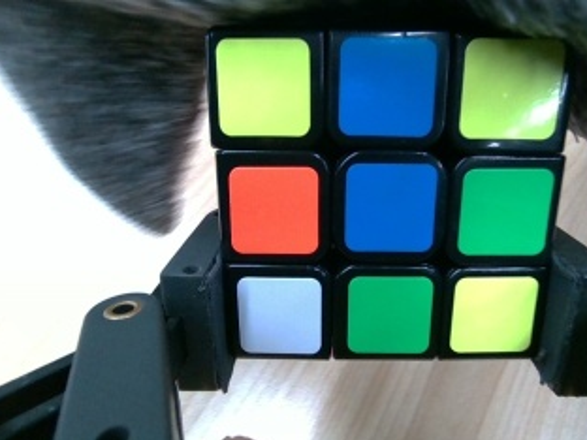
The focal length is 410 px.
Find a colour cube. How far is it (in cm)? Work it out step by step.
Pixel: (388, 130)
Edges: (219, 193), (557, 193)
Apparent size = 557 - 219 = 338 px
Physical size ≈ 6.2 cm
Depth = focal length · physical size / apparent size = 410 · 6.2 / 338 = 7.5 cm
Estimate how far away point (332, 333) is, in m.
0.08
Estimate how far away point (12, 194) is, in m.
0.23
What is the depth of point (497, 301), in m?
0.08
